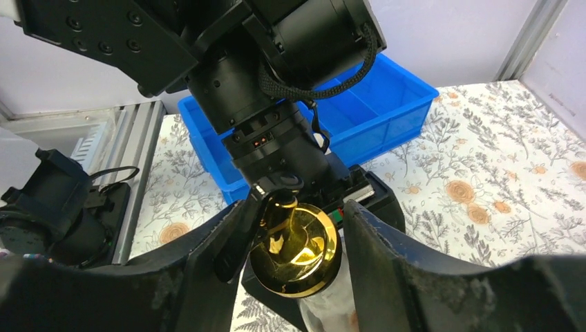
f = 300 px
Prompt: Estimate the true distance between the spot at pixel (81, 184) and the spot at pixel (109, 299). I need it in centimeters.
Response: Approximately 33.9 cm.

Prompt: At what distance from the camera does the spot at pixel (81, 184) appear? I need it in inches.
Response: 12.6 in from the camera.

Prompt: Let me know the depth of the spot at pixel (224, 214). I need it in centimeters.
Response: Somewhere near 12.2 cm.

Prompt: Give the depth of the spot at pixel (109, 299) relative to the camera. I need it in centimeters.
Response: I'd say 4.8 cm.

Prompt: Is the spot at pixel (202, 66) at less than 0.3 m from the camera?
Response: Yes

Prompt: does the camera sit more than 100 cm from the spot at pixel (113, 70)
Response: No

